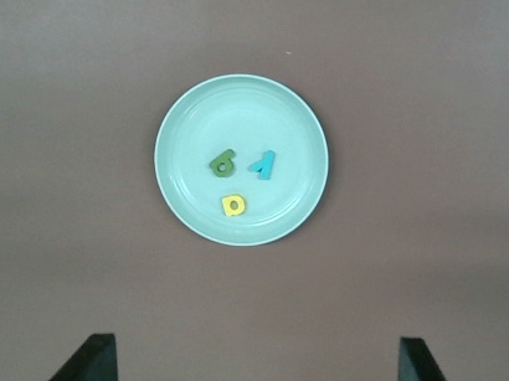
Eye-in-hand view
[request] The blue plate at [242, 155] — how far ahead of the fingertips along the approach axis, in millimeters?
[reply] 410
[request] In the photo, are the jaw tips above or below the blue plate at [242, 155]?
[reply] below
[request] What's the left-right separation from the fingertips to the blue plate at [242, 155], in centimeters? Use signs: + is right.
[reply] -4.5
